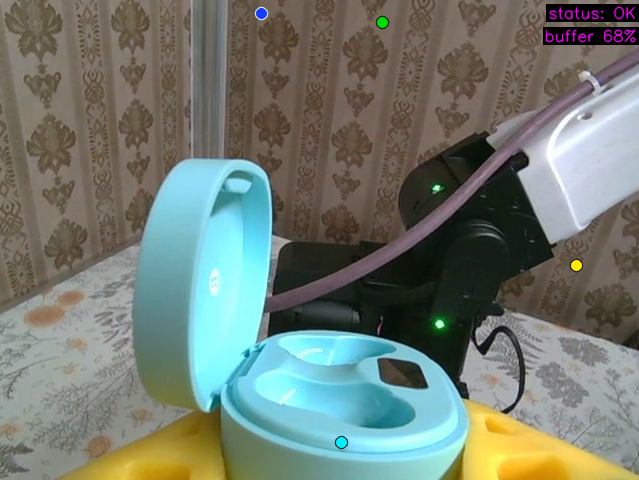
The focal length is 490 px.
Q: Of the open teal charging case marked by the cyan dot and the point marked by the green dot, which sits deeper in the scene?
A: the point marked by the green dot
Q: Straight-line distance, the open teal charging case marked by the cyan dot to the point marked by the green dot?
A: 70.5 cm
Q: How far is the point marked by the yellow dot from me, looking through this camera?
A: 68.4 cm
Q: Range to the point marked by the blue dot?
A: 75.0 cm
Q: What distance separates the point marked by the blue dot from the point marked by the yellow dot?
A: 59.1 cm
